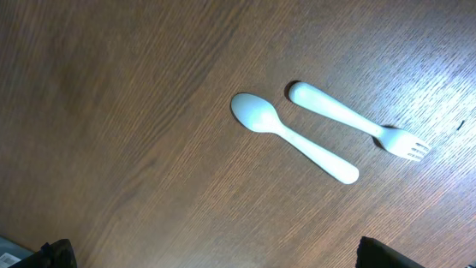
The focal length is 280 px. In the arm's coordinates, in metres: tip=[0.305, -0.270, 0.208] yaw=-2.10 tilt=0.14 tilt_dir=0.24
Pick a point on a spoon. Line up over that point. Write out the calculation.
Spoon: pixel (254, 110)
Going straight down, the gripper lands at: (229, 121)
Error right in the picture ≈ 0.025 m
Error up in the picture ≈ 0.013 m
Picture right, in the arm's axes = (cos(yaw), sin(yaw)) = (cos(-2.10), sin(-2.10)) = (-0.505, -0.863)
Picture up, in the arm's axes = (-sin(yaw), cos(yaw)) = (0.863, -0.505)
Move = error right · picture right + error up · picture up = 0.025 · (-0.505, -0.863) + 0.013 · (0.863, -0.505) = (-0.001, -0.028) m
Goal = tip + move = (0.305, -0.270) + (-0.001, -0.028) = (0.304, -0.298) m
Length of the move = √((-0.001)² + (-0.028)²) = 0.028 m
Lined up to begin with (within 0.02 m)? 0.028 ≥ 0.02, so no
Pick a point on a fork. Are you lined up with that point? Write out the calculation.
Fork: pixel (402, 144)
Going straight down, the gripper lands at: (229, 121)
Error right in the picture ≈ 0.174 m
Error up in the picture ≈ -0.016 m
Picture right, in the arm's axes = (cos(yaw), sin(yaw)) = (cos(-2.10), sin(-2.10)) = (-0.505, -0.863)
Picture up, in the arm's axes = (-sin(yaw), cos(yaw)) = (0.863, -0.505)
Move = error right · picture right + error up · picture up = 0.174 · (-0.505, -0.863) + (-0.016) · (0.863, -0.505) = (-0.102, -0.142) m
Goal = tip + move = (0.305, -0.270) + (-0.102, -0.142) = (0.203, -0.412) m
Length of the move = √((-0.102)² + (-0.142)²) = 0.175 m
Lined up (within 0.02 m)? 0.175 ≥ 0.02, so no
